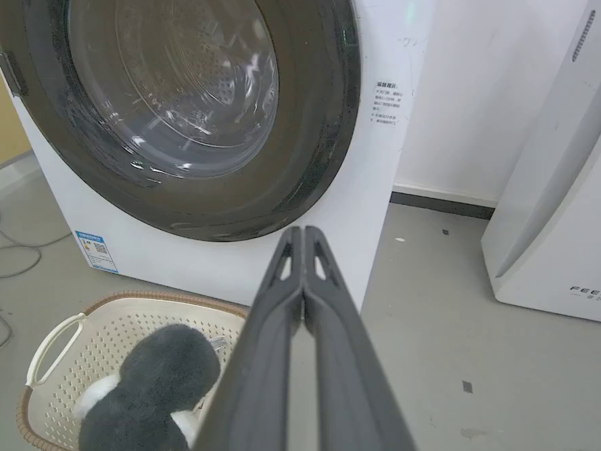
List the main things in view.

Washing machine, basket, plush item, gripper, white appliance or cabinet, cable

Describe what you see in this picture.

A grey gripper points over a grey floor toward a white front-loading washing machine, with a basket holding a dark grey and white plush item at the lower left and a white appliance or cabinet at the right.

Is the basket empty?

No, there is a dark grey and white plush item in it.

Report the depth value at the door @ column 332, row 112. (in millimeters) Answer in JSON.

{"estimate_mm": 356}

